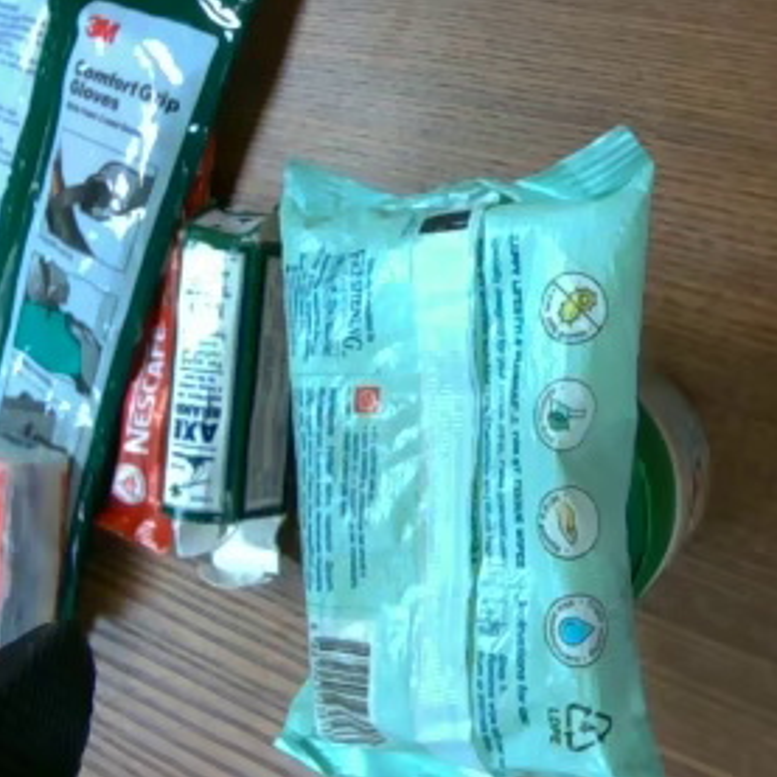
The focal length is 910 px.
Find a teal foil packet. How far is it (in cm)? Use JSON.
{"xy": [472, 481], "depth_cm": 16.9}
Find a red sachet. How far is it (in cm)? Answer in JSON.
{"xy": [155, 422], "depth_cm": 31.6}
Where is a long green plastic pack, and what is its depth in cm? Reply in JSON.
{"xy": [68, 203], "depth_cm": 32.5}
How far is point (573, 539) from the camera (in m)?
0.163
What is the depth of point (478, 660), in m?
0.167
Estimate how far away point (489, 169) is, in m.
0.285
